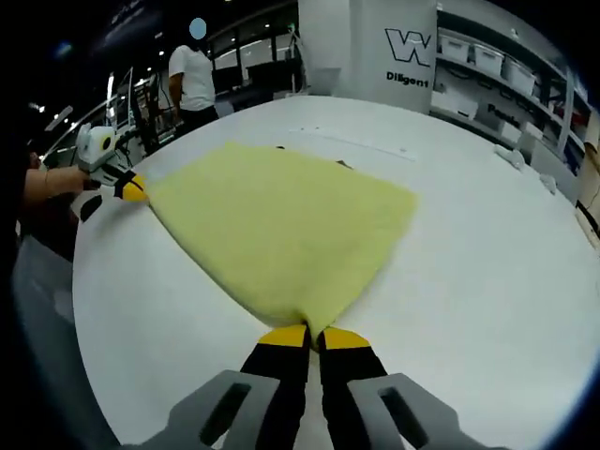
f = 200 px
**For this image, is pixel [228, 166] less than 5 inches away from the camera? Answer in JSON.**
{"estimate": false}

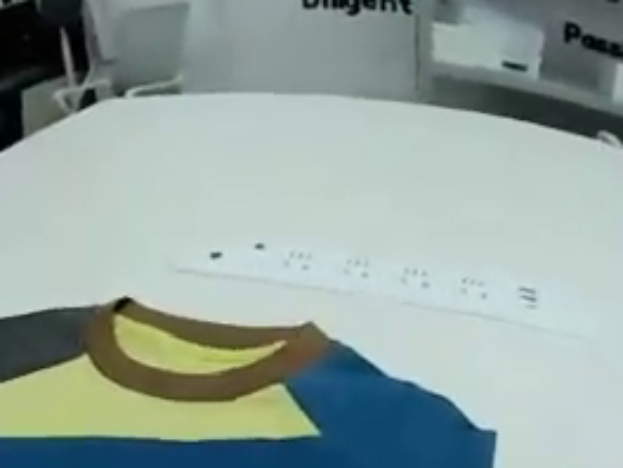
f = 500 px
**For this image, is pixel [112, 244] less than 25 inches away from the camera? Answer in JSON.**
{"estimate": true}

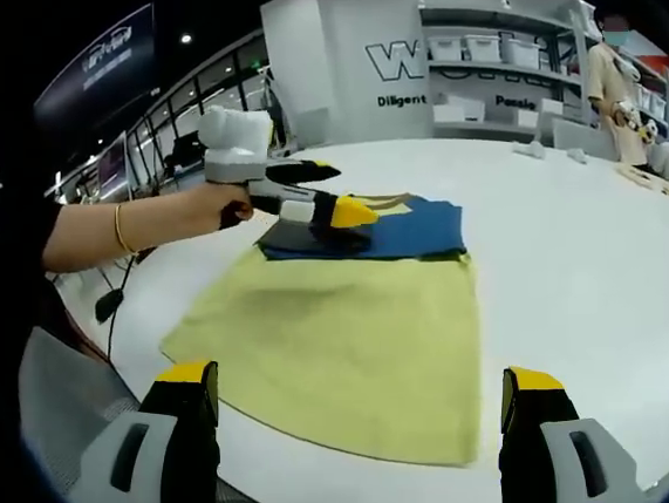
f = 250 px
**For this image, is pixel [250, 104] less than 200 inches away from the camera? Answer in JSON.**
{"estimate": true}

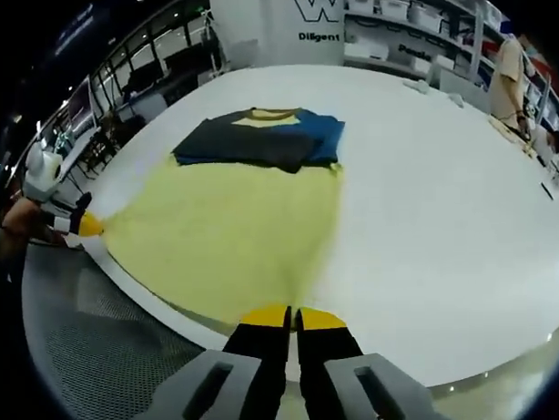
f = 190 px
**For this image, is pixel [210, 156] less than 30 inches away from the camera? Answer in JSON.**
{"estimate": true}

